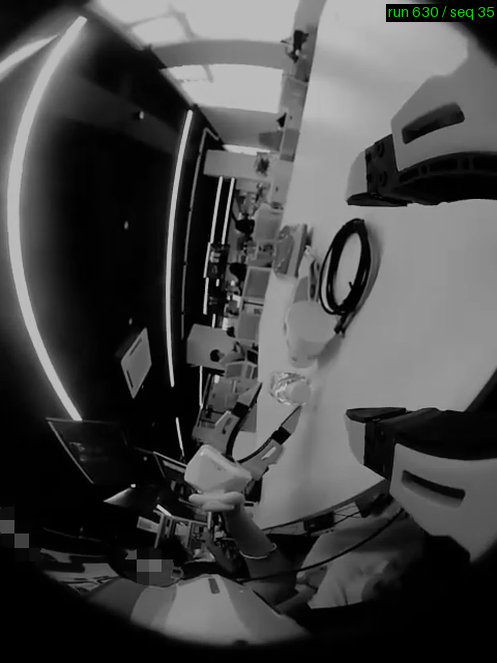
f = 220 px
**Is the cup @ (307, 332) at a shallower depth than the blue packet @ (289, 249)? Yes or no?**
Yes

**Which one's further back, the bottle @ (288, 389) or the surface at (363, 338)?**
The bottle @ (288, 389)

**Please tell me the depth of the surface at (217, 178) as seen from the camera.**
Approximately 175 inches

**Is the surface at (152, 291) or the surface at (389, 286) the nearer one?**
The surface at (389, 286)

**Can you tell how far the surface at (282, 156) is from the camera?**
Approximately 105 inches

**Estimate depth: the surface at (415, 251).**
Approximately 6 inches

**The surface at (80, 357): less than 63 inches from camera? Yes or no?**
No

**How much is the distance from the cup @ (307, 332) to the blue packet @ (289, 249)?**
Approximately 11 inches

